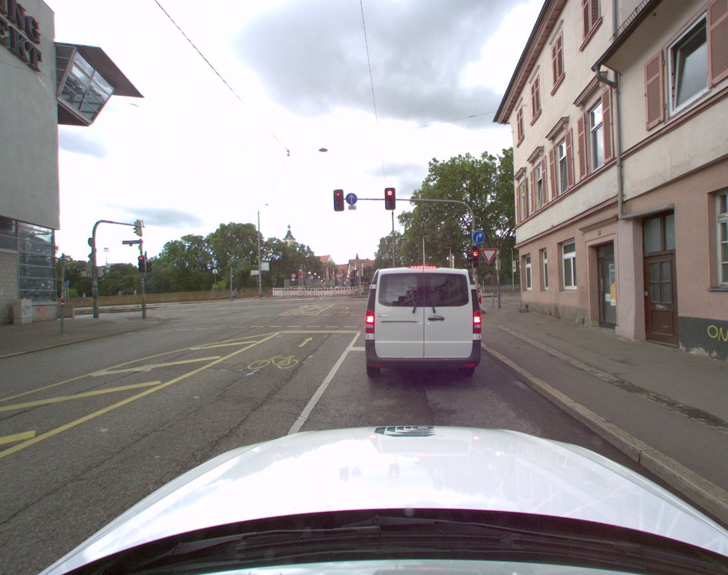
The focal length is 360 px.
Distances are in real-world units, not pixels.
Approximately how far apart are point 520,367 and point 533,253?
38.3ft

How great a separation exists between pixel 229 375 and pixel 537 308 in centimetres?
1390

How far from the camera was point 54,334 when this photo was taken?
47.5 feet

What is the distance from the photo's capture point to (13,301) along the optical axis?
18189 millimetres

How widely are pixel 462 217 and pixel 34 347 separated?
40.4 metres

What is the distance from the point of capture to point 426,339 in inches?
214

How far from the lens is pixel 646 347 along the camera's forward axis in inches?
295

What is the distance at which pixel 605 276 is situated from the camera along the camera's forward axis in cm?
1056

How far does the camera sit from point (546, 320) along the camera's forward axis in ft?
42.3

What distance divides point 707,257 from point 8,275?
25438 millimetres

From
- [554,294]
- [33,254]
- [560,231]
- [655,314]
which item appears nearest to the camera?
[655,314]

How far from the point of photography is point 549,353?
292 inches

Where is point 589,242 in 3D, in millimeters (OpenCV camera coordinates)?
(7042, -1387, 10574)

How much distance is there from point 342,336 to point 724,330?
877 cm

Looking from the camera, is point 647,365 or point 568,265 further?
point 568,265

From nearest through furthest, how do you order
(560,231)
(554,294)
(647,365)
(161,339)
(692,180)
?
(647,365) < (692,180) < (161,339) < (560,231) < (554,294)

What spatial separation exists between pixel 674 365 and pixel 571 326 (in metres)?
5.19

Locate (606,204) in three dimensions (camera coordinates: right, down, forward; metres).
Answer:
(6.72, -2.26, 9.36)

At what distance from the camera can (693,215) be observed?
21.5 feet

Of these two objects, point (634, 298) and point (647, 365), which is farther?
point (634, 298)

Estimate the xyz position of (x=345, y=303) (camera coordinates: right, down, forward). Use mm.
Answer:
(-1244, 1239, 27791)

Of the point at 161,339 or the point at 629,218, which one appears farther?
the point at 161,339

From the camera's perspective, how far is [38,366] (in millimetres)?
8429
